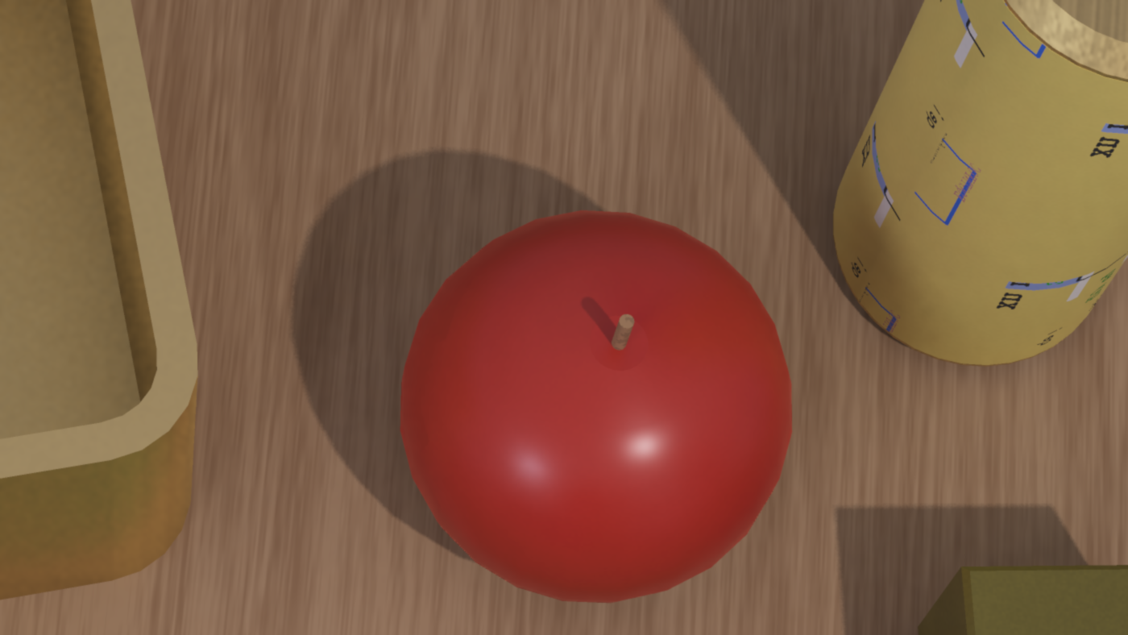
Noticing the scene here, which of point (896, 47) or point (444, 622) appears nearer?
point (444, 622)

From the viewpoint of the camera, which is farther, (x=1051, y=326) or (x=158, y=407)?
(x=1051, y=326)

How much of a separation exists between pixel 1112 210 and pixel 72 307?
0.622ft

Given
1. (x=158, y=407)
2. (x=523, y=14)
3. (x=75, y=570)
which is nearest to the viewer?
(x=158, y=407)

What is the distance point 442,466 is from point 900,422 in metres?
0.102

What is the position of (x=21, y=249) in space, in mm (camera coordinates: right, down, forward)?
(-99, -12, 665)

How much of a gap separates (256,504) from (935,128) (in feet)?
0.467

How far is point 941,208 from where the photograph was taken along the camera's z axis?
0.626 m

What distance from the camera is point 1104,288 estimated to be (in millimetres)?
664

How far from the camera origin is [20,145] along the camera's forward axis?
673 mm

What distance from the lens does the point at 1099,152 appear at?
23.05 inches

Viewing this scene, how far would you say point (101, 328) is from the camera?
662mm

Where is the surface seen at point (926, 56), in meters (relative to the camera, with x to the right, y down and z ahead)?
(0.060, -0.043, 0.604)

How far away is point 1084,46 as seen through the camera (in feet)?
1.835

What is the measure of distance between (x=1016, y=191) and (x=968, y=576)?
68 mm

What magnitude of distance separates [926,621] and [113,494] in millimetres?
150

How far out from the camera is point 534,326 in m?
0.608

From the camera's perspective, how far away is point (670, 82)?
69.6 cm

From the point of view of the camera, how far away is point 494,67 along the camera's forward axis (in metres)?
0.693

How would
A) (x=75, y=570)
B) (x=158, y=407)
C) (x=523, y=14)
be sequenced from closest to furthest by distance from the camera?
(x=158, y=407) → (x=75, y=570) → (x=523, y=14)

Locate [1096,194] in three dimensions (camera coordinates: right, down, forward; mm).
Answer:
(88, -20, 601)

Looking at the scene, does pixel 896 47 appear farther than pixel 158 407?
Yes

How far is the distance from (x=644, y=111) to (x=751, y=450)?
3.95 inches
